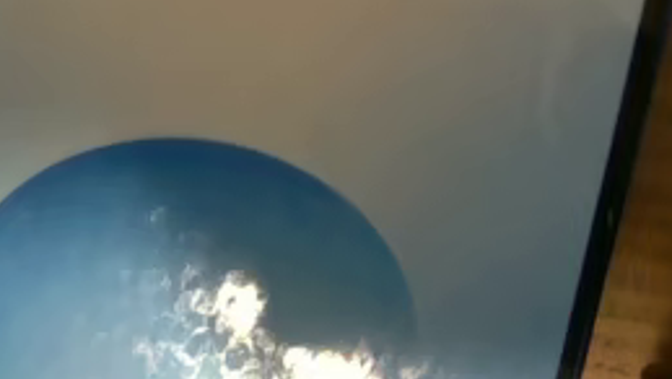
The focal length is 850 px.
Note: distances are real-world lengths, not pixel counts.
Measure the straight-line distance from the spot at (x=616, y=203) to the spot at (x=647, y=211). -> Somewhere around 0.4 in.
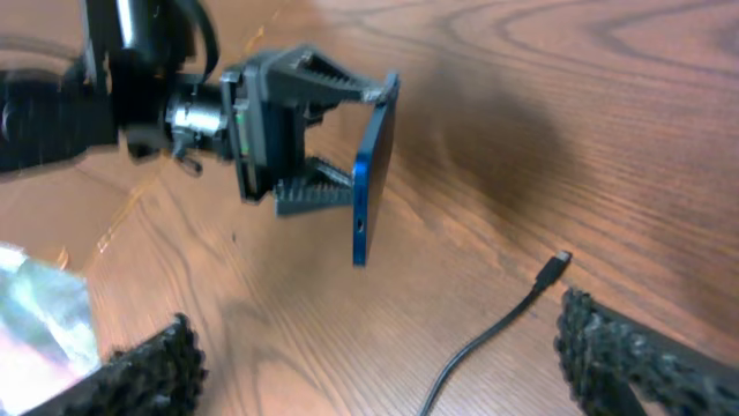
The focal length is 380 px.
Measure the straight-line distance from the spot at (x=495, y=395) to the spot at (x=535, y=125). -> Somewhere around 9.1 in.
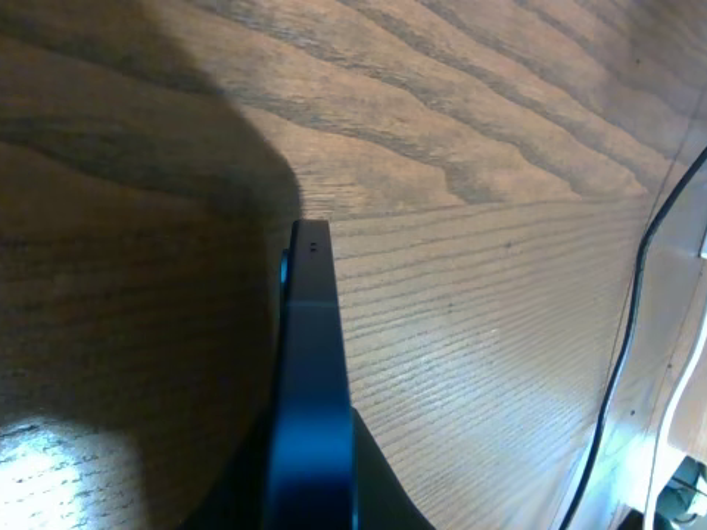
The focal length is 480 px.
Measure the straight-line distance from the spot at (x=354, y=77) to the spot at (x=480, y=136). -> Somewhere around 2.3 in.
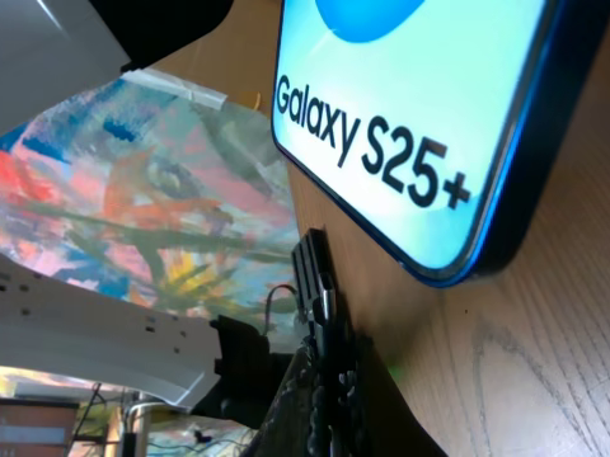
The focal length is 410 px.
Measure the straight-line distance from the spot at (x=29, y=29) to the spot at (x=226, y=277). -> Somewhere around 45.1 in.
